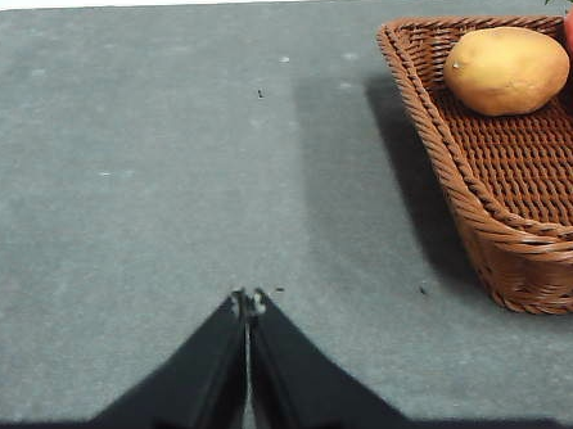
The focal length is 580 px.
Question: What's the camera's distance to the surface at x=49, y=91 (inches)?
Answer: Approx. 19.2 inches.

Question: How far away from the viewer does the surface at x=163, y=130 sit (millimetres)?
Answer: Approx. 433 millimetres.

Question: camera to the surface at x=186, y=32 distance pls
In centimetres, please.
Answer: Approx. 62.1 centimetres.

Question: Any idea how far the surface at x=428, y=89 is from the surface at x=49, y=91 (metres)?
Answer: Approx. 0.315 metres.

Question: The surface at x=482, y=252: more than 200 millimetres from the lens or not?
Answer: Yes.

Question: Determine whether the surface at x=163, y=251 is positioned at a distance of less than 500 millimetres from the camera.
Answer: Yes.

